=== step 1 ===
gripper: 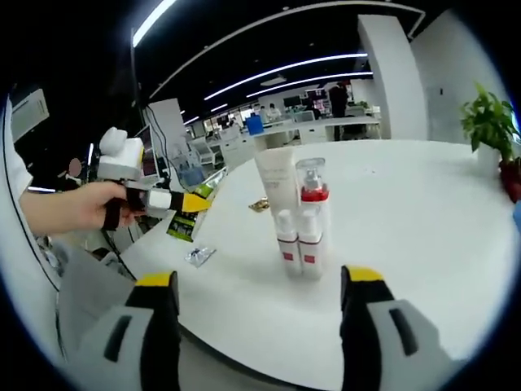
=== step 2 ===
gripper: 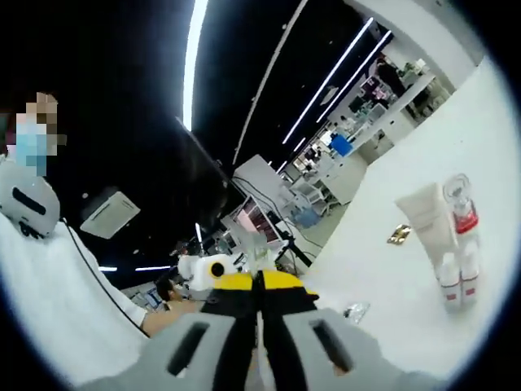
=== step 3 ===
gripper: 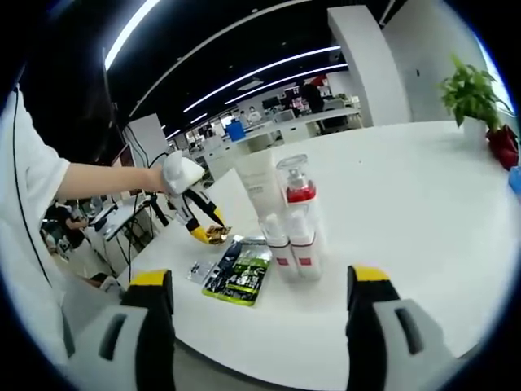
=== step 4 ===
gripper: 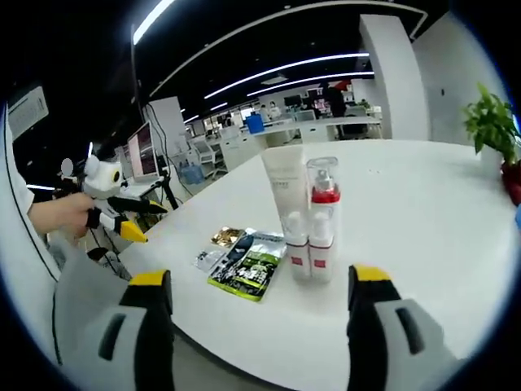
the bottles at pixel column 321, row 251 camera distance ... 0.18 m.
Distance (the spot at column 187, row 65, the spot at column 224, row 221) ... 3.90 m.
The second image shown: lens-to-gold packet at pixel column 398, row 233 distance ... 0.32 m.
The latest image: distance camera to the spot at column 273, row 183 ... 0.23 m.
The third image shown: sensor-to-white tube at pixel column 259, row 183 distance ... 0.22 m.
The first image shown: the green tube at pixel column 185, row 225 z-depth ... 0.23 m.
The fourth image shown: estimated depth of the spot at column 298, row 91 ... 4.68 m.
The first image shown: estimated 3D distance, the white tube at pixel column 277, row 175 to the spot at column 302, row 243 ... 0.10 m.
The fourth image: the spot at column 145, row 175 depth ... 0.65 m.
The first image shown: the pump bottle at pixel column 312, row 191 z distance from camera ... 0.21 m.
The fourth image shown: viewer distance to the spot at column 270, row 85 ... 4.73 m.
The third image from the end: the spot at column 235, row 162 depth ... 4.82 m.
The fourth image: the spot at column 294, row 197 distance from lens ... 0.22 m.
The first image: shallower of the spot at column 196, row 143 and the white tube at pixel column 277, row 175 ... The white tube at pixel column 277, row 175.
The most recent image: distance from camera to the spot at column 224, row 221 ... 0.46 m.
